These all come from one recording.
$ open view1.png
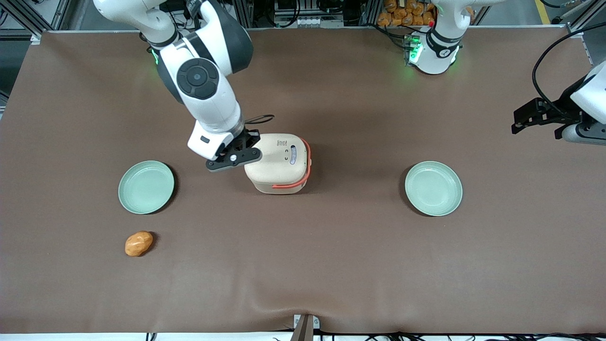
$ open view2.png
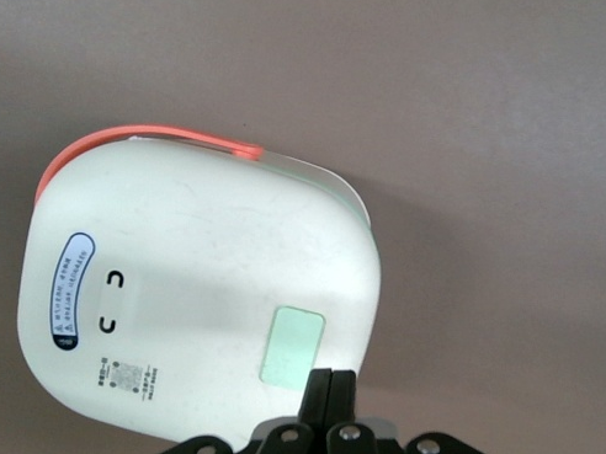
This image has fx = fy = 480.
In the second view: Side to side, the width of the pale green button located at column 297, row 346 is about 27 mm.
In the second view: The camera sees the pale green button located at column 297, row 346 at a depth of 241 mm.
